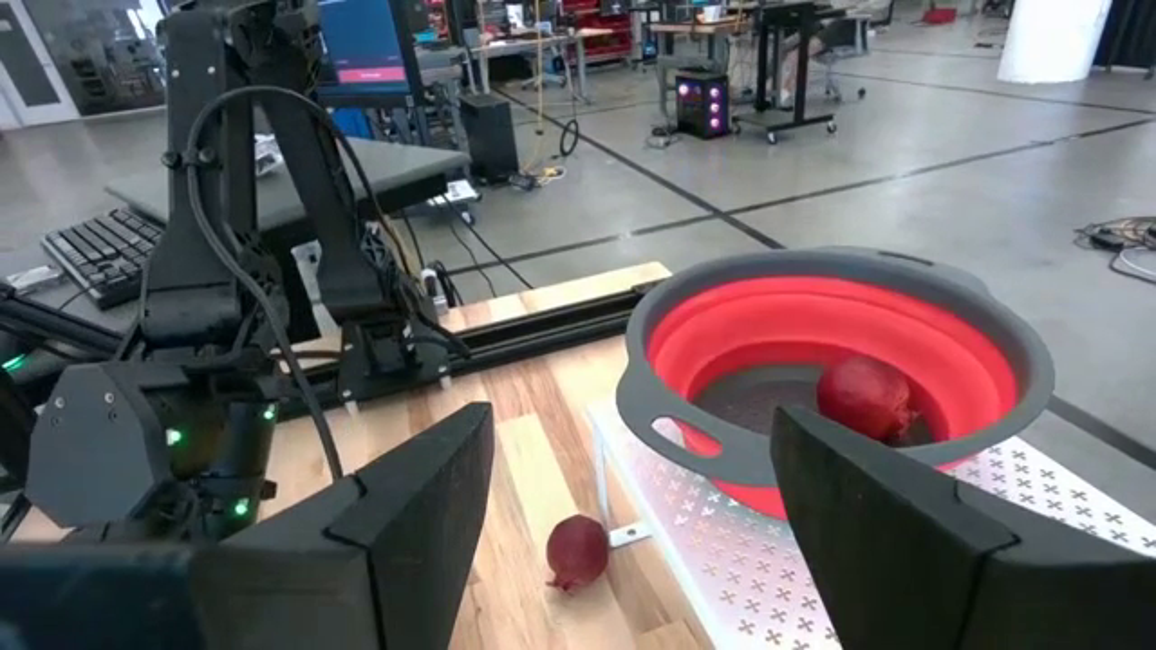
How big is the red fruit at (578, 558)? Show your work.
Real span ≈ 4.9 cm
Edges: (578, 515), (578, 585)
Apparent span = 585 − 515 = 70 px
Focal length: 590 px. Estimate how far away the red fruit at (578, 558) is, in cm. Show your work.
Depth = focal length × real span / apparent span = 590 × 4.9 / 70 = 41.3 cm
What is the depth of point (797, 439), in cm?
9.5
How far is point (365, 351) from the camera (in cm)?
66.5
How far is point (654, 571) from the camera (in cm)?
44.5
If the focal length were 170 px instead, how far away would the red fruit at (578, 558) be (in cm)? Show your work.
Depth = focal length × real span / apparent span = 170 × 4.9 / 70 = 11.9 cm
